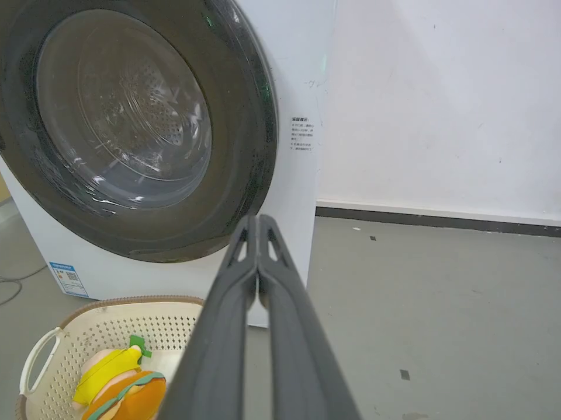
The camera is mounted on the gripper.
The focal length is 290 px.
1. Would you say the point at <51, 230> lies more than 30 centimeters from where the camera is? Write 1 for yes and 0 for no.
1
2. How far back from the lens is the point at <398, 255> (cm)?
91.3 centimeters
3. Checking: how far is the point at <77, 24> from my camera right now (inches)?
14.2 inches
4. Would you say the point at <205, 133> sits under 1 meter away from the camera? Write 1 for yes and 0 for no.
1
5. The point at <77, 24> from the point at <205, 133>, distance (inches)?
9.1 inches
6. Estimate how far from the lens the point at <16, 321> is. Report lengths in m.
0.638 meters
